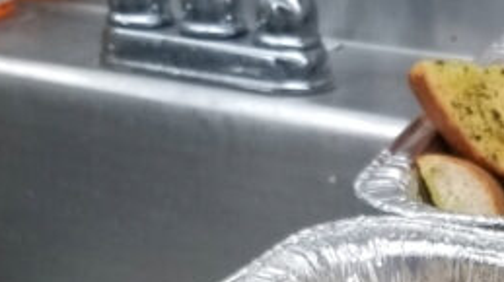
Prompt: Where along the depth axis is the faucet base plate at x=220, y=61, counting from the camera, in cm? No need to be exact.
Response: about 117 cm

Prompt: Measure the faucet base plate at x=220, y=61 for me, longest side. (Unit: cm) No need to be exact.
Response: about 13 cm

